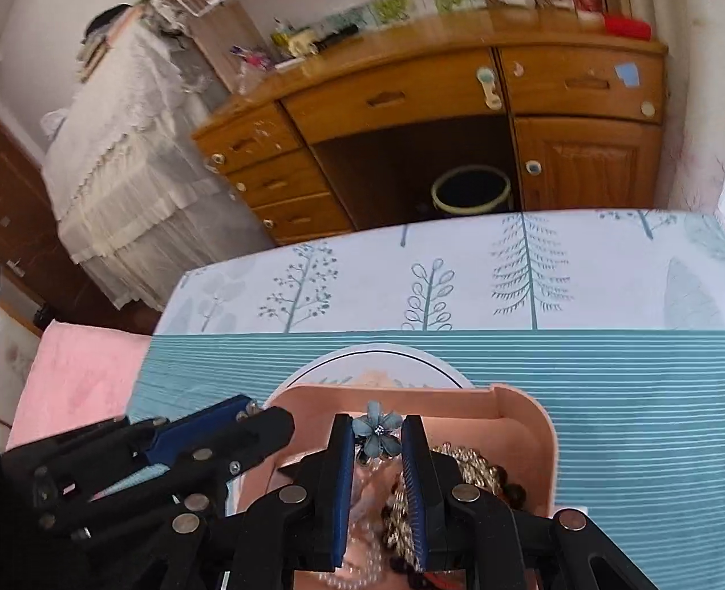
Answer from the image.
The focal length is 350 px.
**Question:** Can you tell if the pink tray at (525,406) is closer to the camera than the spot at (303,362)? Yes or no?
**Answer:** Yes

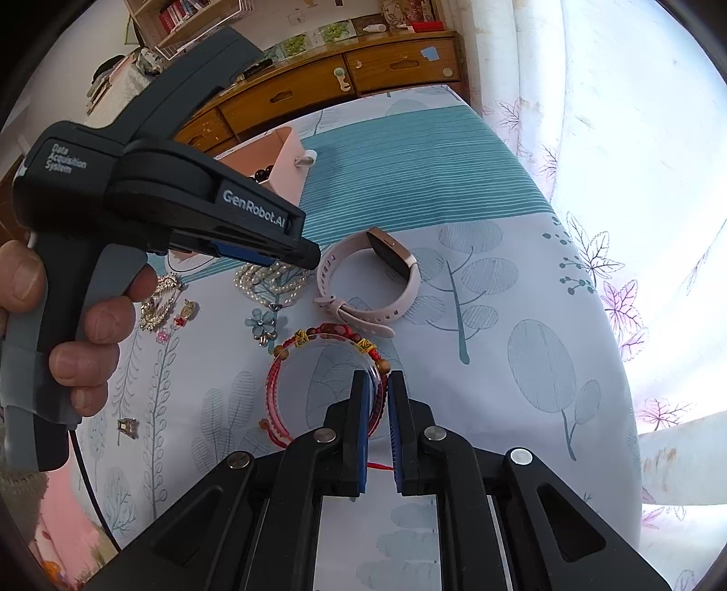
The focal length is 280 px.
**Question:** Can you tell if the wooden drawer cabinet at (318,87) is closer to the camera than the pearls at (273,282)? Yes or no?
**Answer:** No

